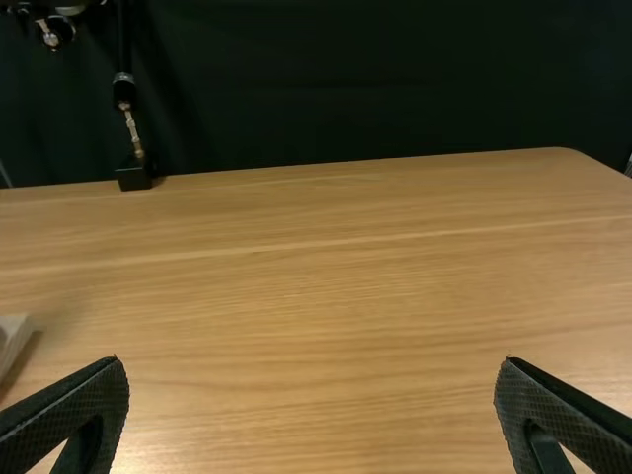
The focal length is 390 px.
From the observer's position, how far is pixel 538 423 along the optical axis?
3.01 inches

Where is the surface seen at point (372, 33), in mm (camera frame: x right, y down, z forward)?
(101, -330, 610)

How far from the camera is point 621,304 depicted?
31.9 centimetres

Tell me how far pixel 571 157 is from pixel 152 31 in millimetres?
684

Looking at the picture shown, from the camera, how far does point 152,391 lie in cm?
27.4

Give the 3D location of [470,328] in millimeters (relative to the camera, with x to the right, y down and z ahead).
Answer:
(129, 72, 307)

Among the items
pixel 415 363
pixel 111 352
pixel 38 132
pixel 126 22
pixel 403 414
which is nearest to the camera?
pixel 403 414

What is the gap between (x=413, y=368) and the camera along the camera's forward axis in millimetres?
278

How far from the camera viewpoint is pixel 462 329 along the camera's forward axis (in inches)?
12.07

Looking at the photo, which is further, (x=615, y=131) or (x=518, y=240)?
(x=615, y=131)

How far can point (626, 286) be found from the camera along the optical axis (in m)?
0.34

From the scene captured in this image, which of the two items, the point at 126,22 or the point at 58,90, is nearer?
the point at 126,22

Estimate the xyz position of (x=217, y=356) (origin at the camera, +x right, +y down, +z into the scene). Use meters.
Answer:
(-0.072, 0.092, 0.298)

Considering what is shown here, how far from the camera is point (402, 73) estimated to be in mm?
640

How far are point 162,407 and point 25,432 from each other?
0.728 ft

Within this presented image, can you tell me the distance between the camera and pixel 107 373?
0.286ft

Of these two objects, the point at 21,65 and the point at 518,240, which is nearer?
the point at 518,240

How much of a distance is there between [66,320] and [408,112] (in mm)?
592

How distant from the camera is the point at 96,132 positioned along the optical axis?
2.195 feet

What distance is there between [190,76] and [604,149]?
2.514ft

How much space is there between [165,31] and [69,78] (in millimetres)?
180

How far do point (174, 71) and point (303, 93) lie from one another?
217 millimetres

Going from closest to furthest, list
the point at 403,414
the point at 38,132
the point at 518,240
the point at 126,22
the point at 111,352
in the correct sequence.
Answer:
the point at 403,414 → the point at 111,352 → the point at 518,240 → the point at 126,22 → the point at 38,132
